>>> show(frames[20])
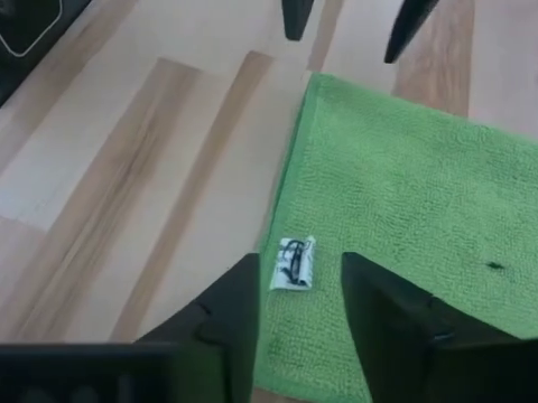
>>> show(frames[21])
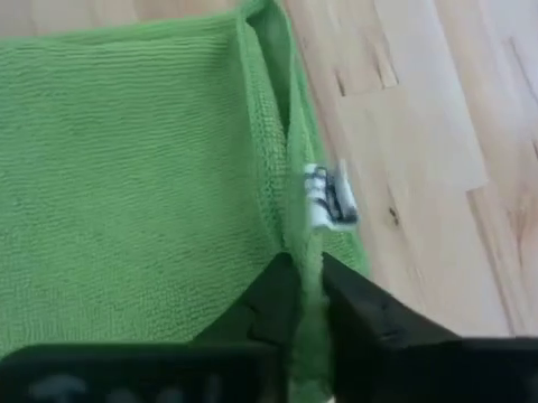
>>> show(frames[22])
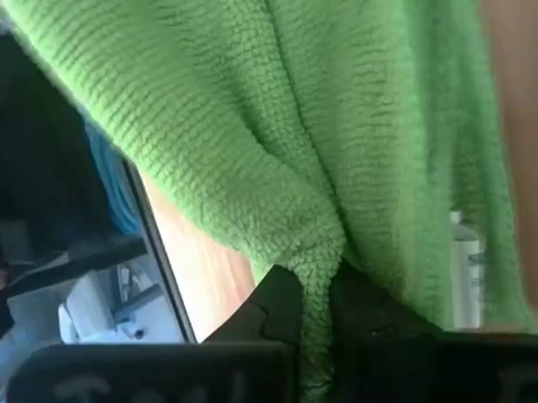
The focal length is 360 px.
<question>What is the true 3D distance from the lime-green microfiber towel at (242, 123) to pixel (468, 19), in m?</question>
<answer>0.057m</answer>
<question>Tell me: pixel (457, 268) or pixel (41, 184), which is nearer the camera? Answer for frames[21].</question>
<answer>Pixel (41, 184)</answer>
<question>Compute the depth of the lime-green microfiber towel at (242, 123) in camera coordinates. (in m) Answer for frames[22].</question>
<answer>0.099m</answer>
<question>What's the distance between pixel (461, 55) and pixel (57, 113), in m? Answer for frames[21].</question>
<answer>0.236m</answer>
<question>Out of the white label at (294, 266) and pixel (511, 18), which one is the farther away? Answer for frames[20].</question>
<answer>Pixel (511, 18)</answer>
